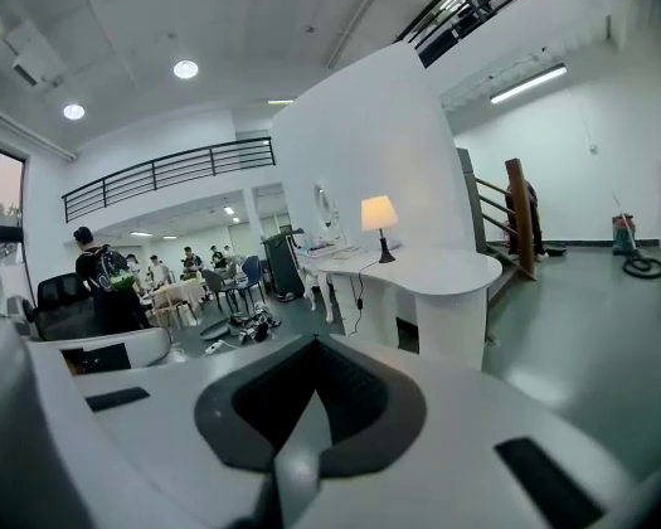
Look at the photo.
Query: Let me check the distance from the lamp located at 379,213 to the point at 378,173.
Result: They're about 61 cm apart.
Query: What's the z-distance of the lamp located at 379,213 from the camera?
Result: Roughly 97 cm from the viewpoint.
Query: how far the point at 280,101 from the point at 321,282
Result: Just about 547 cm.
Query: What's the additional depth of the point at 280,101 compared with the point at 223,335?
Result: Around 207 cm, I think.
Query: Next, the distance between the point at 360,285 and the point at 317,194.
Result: Around 171 cm, point to point.
